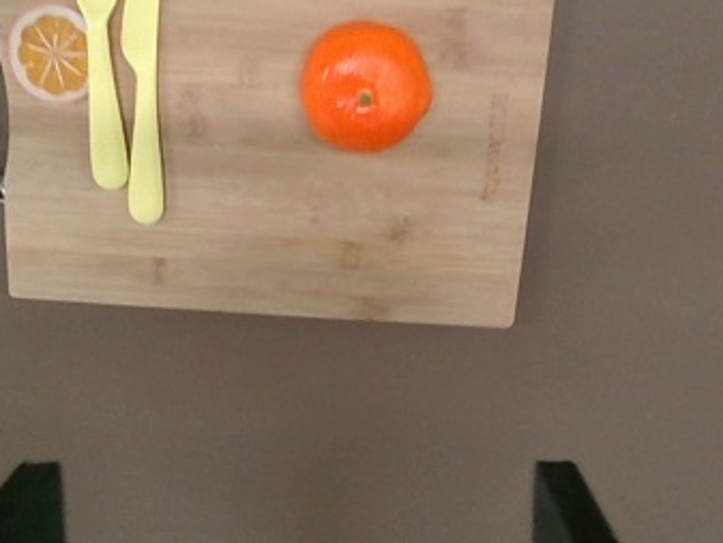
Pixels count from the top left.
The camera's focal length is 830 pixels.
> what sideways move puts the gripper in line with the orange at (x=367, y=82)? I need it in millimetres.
Right by 18 millimetres.
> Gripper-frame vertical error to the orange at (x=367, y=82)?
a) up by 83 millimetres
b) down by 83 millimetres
a) up by 83 millimetres
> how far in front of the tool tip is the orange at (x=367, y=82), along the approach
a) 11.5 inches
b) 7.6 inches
a) 11.5 inches
